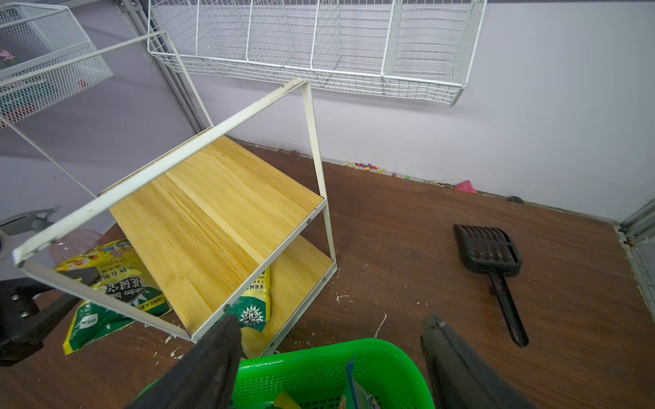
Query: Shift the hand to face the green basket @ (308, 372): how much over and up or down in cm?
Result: Slide 3.0 cm left and 24.8 cm down.
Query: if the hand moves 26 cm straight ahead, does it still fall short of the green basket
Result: nope
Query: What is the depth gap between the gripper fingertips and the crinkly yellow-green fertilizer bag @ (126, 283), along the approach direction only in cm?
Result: I'd say 15.1 cm.
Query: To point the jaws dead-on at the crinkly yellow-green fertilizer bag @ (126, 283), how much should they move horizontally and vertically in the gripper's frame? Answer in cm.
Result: Shift 25.9 cm left and 13.2 cm down.
